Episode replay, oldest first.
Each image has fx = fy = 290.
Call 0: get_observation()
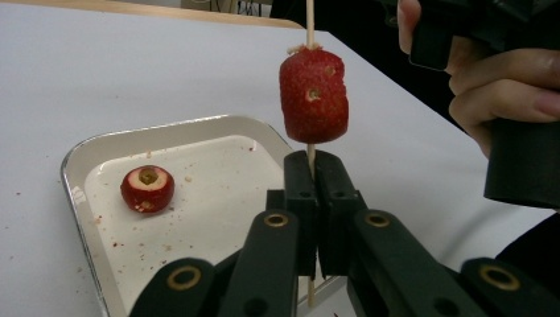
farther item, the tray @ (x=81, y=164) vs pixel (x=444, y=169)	pixel (x=444, y=169)
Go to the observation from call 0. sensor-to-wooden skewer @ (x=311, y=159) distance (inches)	4
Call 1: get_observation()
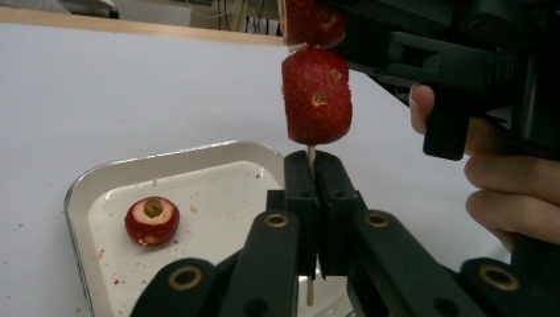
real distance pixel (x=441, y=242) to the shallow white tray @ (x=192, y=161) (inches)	9
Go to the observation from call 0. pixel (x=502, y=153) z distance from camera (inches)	4
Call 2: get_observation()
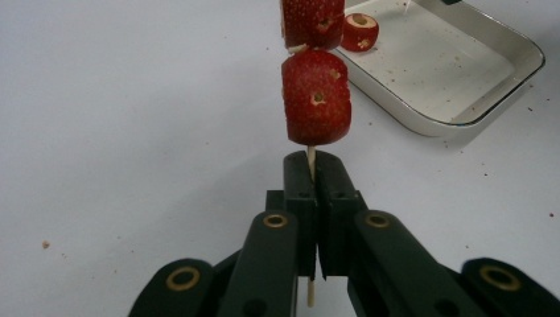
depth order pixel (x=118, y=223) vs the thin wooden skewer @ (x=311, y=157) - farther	pixel (x=118, y=223)
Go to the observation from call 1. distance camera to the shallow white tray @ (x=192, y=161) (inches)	9
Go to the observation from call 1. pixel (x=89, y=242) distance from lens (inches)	6
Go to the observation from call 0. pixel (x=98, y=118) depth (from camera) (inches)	9
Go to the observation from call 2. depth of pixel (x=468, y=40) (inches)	9
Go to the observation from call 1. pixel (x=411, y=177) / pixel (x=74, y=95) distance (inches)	13
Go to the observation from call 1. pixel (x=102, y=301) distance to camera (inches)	5
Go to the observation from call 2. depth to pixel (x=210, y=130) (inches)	6
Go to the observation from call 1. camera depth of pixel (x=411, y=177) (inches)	13
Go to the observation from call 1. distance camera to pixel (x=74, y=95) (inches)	10
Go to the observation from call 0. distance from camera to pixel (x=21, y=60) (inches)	9
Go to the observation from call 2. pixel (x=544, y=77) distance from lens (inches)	9
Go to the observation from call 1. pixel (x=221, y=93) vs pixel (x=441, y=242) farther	pixel (x=221, y=93)
